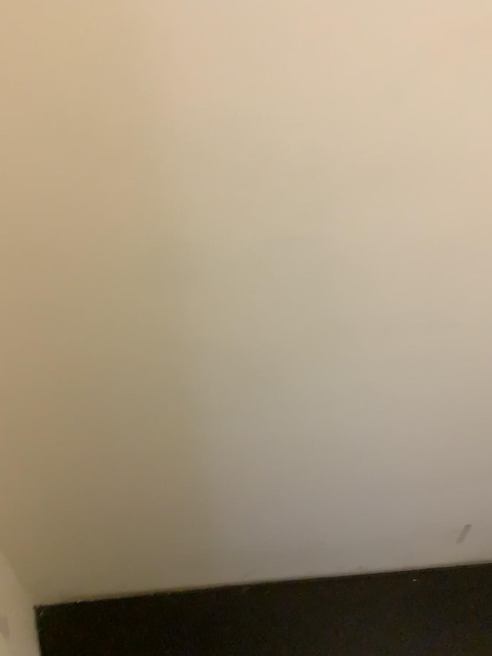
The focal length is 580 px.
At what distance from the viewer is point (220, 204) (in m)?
0.83

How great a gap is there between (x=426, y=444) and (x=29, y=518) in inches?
33.9

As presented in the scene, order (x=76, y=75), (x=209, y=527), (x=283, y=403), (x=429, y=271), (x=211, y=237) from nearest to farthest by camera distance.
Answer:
1. (x=76, y=75)
2. (x=211, y=237)
3. (x=429, y=271)
4. (x=283, y=403)
5. (x=209, y=527)

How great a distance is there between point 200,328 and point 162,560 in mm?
736

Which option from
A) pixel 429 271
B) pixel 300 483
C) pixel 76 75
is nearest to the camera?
pixel 76 75

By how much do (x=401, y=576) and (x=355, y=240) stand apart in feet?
3.36

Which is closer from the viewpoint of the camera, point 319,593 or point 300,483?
point 300,483

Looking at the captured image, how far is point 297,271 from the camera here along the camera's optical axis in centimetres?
91

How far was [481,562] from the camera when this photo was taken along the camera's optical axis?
1.52m

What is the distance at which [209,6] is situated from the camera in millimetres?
665

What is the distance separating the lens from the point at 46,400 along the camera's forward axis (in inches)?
41.6

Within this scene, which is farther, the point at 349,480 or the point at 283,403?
the point at 349,480

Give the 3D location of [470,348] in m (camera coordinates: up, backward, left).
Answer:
(-0.04, -1.04, -0.40)

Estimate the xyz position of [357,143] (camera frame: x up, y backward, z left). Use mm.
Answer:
(247, -781, -151)

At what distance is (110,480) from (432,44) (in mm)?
976

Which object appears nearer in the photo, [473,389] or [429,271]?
[429,271]

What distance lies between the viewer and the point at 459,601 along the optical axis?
1455 mm

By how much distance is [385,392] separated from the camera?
3.61ft

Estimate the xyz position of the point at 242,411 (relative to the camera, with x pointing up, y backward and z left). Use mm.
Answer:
(-158, -1109, 7)

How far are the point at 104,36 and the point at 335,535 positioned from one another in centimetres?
118

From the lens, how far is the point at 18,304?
3.00ft

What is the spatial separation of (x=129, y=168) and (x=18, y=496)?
0.78 meters

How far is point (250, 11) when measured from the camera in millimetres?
670
